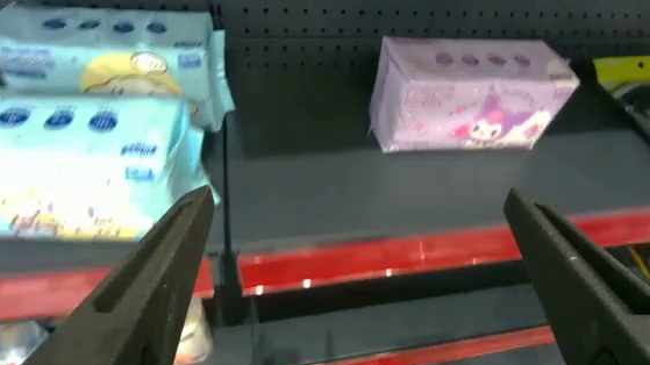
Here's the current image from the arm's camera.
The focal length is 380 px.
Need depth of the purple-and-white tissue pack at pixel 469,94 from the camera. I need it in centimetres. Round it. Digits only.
40
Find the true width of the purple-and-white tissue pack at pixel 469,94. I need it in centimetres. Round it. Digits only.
12
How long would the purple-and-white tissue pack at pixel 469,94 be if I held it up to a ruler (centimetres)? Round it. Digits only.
21
